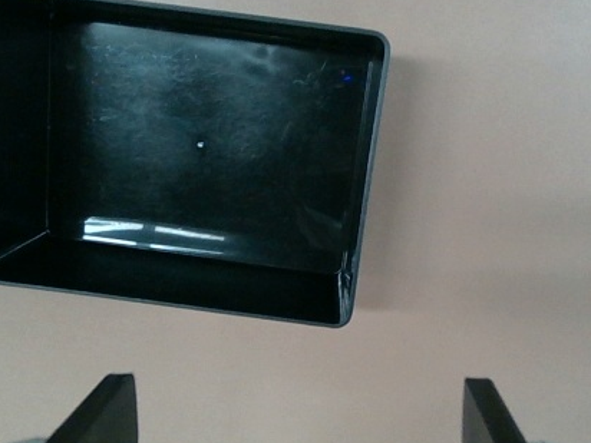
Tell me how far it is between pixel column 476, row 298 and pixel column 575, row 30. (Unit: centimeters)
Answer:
approximately 26.8 centimeters
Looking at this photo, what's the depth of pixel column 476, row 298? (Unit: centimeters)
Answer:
approximately 54.1 centimeters
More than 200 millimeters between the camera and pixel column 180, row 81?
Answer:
yep
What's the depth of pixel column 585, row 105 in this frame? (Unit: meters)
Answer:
approximately 0.485 meters
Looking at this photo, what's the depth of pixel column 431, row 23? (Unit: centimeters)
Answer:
approximately 48.3 centimeters
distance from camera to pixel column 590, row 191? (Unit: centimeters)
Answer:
approximately 50.3 centimeters
